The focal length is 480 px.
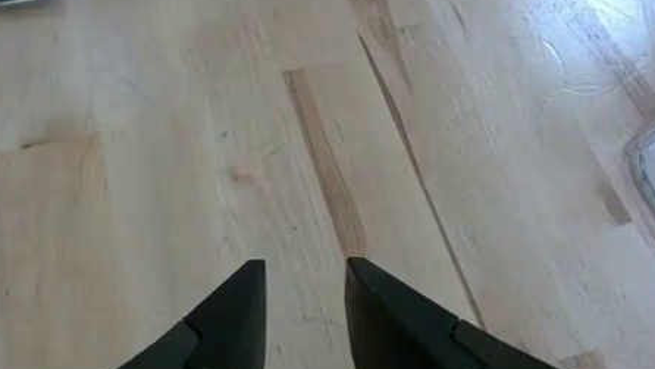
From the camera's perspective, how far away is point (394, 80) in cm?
23.9

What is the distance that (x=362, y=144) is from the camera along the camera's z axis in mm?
221

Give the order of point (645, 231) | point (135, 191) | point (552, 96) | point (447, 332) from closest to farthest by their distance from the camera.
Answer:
point (447, 332) < point (135, 191) < point (645, 231) < point (552, 96)

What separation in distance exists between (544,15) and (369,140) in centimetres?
12.8

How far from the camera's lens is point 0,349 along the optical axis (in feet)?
0.53

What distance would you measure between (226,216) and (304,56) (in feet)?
0.30

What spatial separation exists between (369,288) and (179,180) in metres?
0.13

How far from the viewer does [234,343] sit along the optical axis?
0.07 metres

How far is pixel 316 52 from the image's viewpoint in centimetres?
23.8

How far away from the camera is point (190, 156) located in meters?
0.20

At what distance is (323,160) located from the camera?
21.5cm

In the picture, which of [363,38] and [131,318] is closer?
[131,318]

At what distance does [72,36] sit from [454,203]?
194mm

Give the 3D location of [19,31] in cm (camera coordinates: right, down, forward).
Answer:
(-14.7, -7.3, 21.5)

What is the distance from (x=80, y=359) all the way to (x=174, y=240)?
0.06 meters

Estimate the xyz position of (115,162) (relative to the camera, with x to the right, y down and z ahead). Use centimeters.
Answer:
(-9.1, -1.0, 19.7)

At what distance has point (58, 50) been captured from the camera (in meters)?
0.21

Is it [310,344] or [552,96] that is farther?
[552,96]

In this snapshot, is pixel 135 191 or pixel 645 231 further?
pixel 645 231

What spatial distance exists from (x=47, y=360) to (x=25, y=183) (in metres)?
0.07

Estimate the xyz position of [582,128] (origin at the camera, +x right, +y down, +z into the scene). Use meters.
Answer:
(0.121, -0.026, 0.245)

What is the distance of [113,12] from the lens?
228 mm

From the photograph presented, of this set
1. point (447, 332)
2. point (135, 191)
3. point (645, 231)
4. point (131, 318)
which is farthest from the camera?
point (645, 231)
